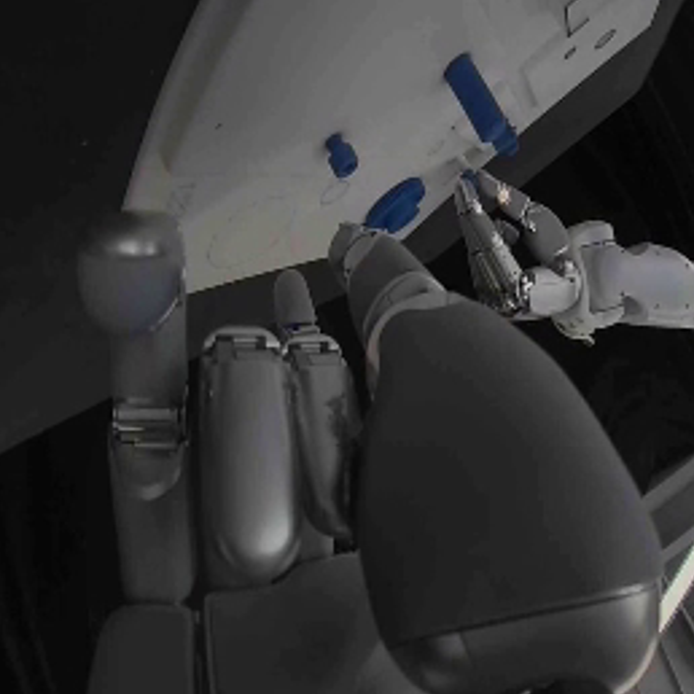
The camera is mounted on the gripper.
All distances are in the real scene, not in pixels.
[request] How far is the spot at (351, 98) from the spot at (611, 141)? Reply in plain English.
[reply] About 142.1 centimeters.
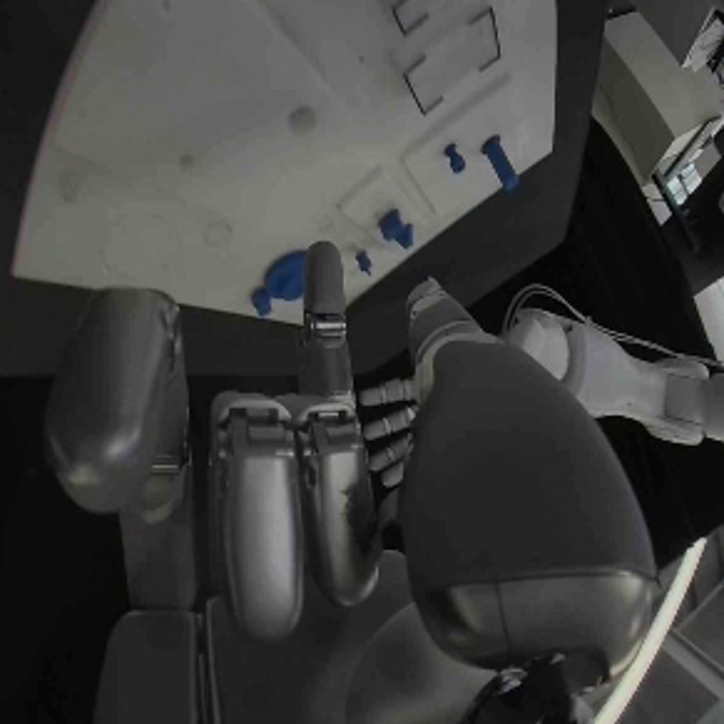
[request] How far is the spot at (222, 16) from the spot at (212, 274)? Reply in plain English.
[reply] About 19.6 centimeters.
